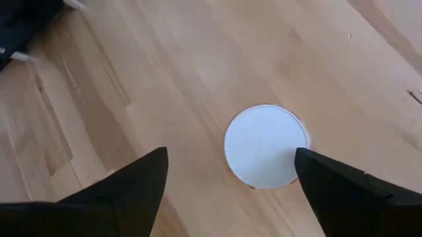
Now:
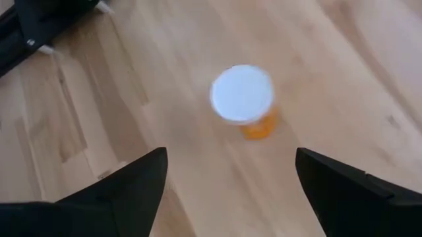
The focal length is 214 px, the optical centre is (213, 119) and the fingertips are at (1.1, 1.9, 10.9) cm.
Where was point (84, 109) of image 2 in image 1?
[66, 117]
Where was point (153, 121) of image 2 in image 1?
[139, 123]
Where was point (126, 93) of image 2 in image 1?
[108, 95]
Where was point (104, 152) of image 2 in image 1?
[91, 162]
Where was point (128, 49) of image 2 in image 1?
[104, 46]
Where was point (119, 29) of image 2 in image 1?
[93, 26]
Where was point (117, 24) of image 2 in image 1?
[90, 20]
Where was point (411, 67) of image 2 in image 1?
out of view
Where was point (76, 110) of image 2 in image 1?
[58, 119]
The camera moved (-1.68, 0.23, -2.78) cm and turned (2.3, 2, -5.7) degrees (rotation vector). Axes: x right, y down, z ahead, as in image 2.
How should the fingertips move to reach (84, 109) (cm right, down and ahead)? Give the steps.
Match in image 1: (66, 117)
Lens distortion: small
Corrected for the turn = (66, 117) rotated by (-2.3, -2, 5.7) degrees = (55, 110)
Shift in x = 55 − 84 = -29 px
Pixels from centre = 55 − 213 = -158 px
Depth = (focal length × move right − pixels from centre × move ahead) / shift = (214 × (-1.68) − (-158) × (-2.78)) / (-29) = (-359.52 − 439.24) / (-29) = -798.76 / (-29) = 27.5 cm
Right of the camera ≈ -16.8 cm
Down from the camera ≈ -1.3 cm
From the fingertips = (right, down, depth) − fingertips = (-16.8, -1.3, 27.5) − (1.1, 1.9, 10.9) = (-17.9, -3.2, 16.6) cm
Between the fingers? no
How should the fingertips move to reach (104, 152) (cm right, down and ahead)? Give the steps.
Match in image 1: (91, 162)
Lens distortion: small
Corrected for the turn = (91, 162) rotated by (-2.3, -2, 5.7) degrees = (76, 159)
Shift in x = 76 − 104 = -28 px
Pixels from centre = 76 − 213 = -137 px
Depth = (focal length × move right − pixels from centre × move ahead) / shift = (214 × (-1.68) − (-137) × (-2.78)) / (-28) = (-359.52 − 380.86) / (-28) = -740.38 / (-28) = 26.4 cm
Right of the camera = (x − centre x) × depth / focal length = (104 − 213) × 26.4 / 214 = -13.4 cm
Down from the camera = (y − centre y) × depth / focal length = (152 − 119) × 26.4 / 214 = 4.1 cm
From the fingertips = (right, down, depth) − fingertips = (-13.4, 4.1, 26.4) − (1.1, 1.9, 10.9) = (-14.5, 2.2, 15.5) cm
Between the fingers? no
